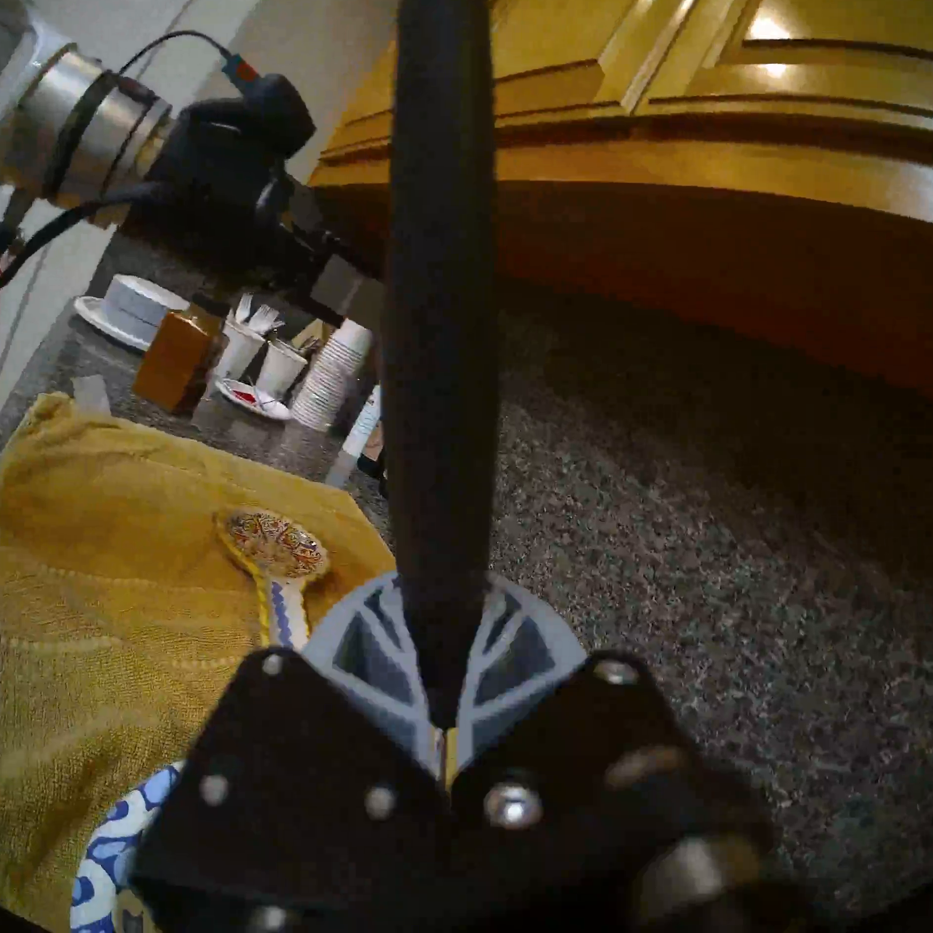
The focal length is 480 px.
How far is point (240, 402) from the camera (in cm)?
84.6
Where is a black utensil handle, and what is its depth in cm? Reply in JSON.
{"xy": [437, 296], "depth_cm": 6.9}
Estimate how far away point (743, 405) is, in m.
0.54
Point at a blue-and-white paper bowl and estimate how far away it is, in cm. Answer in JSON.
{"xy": [107, 841], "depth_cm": 12.1}
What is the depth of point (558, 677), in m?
0.08
